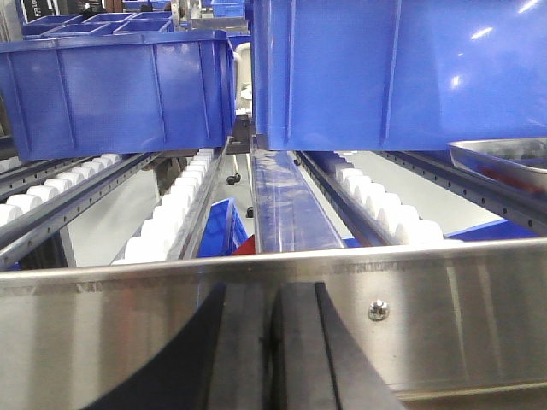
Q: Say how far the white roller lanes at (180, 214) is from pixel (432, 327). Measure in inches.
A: about 9.2 in
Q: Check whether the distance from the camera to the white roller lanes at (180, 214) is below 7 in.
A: no
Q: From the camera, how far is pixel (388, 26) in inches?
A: about 16.7 in
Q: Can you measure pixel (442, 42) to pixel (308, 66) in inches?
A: about 5.3 in
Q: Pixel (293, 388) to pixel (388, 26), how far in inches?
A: about 16.5 in
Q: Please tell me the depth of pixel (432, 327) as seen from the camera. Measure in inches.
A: about 6.7 in
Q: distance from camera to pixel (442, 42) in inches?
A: about 16.9 in
